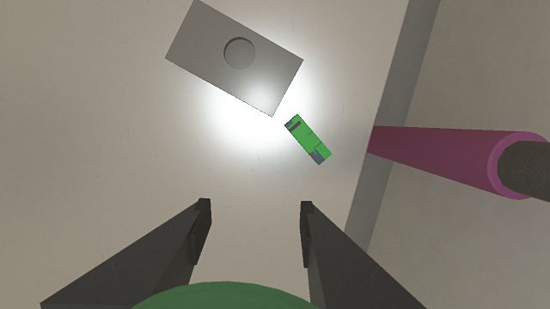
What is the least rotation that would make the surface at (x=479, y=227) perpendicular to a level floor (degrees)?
0

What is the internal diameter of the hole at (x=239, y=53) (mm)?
39

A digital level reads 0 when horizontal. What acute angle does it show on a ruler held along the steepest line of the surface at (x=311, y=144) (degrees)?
0

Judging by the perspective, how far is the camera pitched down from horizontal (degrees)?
84

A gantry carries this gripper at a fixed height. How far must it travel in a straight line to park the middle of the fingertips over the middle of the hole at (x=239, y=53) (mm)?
133

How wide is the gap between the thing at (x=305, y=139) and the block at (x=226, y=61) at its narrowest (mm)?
18

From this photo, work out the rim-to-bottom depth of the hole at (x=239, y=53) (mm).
12

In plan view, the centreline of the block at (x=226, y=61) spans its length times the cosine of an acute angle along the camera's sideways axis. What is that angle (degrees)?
29

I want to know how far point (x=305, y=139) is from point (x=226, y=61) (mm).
139

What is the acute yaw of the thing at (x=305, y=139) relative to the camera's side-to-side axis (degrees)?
49

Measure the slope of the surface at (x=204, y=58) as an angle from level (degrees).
0

